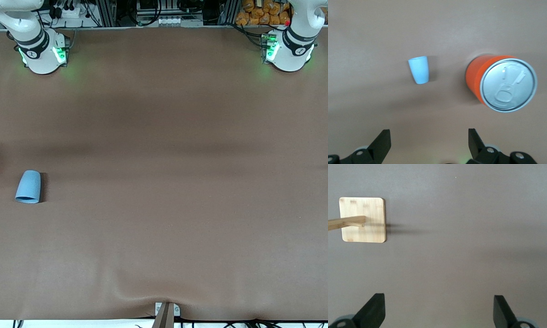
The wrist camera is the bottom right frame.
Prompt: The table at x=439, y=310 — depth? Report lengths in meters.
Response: 0.728 meters

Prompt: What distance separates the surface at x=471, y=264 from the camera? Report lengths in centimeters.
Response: 66.9 centimeters

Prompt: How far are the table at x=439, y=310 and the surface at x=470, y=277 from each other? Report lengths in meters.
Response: 0.181 meters

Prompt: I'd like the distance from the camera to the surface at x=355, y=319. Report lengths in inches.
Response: 4.9 inches

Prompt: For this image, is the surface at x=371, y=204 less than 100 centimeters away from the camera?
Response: Yes

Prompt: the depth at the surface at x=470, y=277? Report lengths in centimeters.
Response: 68.1 centimeters

